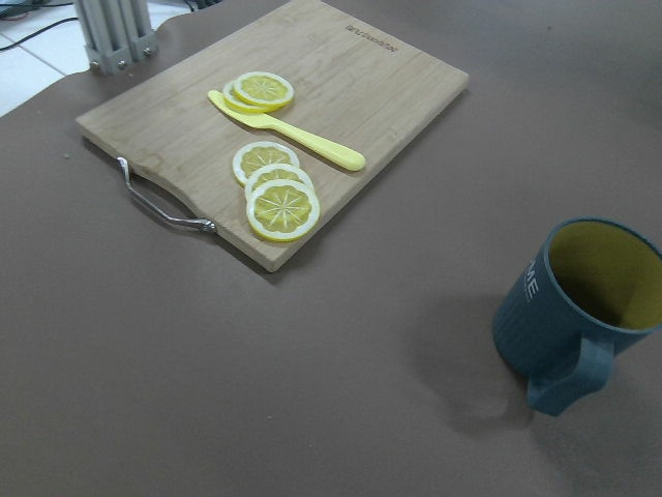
Input: how about pixel 43,352, is it farther than 70 centimeters from the camera
A: Yes
B: No
Output: B: No
Input: Give the depth of pixel 484,454 relative to the camera.
A: 7 centimeters
B: 15 centimeters
C: 3 centimeters
D: 31 centimeters
Output: D: 31 centimeters
Input: How far is pixel 256,152 from where the picture was taken?
A: 24 centimeters
B: 14 centimeters
C: 42 centimeters
D: 8 centimeters
Output: C: 42 centimeters
Input: Need depth of pixel 228,312 from the camera.
A: 35 centimeters
B: 71 centimeters
C: 17 centimeters
Output: A: 35 centimeters
